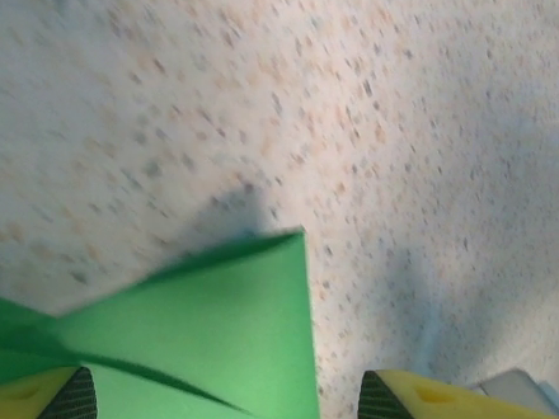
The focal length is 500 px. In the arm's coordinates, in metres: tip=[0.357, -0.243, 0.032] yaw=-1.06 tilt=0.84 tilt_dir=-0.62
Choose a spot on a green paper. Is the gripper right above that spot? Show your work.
Green paper: pixel (197, 354)
Going straight down, the gripper lands at: (154, 355)
Error right in the picture ≈ 0.013 m
Error up in the picture ≈ -0.004 m
Picture right, in the arm's axes = (cos(yaw), sin(yaw)) = (cos(-1.06), sin(-1.06)) = (0.489, -0.872)
Picture up, in the arm's axes = (-sin(yaw), cos(yaw)) = (0.872, 0.489)
Move = error right × picture right + error up × picture up = 0.013 × (0.489, -0.872) + (-0.004) × (0.872, 0.489) = (0.003, -0.013) m
New position = tip + move = (0.357, -0.243) + (0.003, -0.013) = (0.360, -0.256) m
Length of the move = √(0.003² + (-0.013)²) = 0.013 m
Lined up (within 0.02 m)? 0.013 < 0.02, so yes
